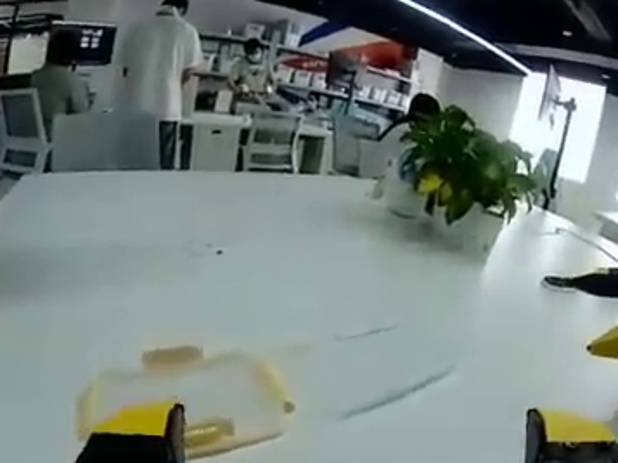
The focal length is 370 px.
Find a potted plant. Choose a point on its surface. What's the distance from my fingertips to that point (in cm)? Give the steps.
Where the fingertips would meet: pixel (353, 382), depth: about 12.4 cm
Potted plant: pixel (473, 176), depth: about 80.9 cm
Ahead = object depth - fingertip depth = 80.9 - 12.4 = 68.5 cm
Right of the fingertips: about 26.3 cm
Down from the fingertips: about -20.1 cm
Total distance = sqrt(ahead^2 + right^2 + down^2) = sqrt(68.5^2 + 26.3^2 + (-20.1)^2) = 76.1 cm
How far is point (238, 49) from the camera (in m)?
5.22
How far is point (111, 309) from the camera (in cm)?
38.0
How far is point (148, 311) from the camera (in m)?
0.40
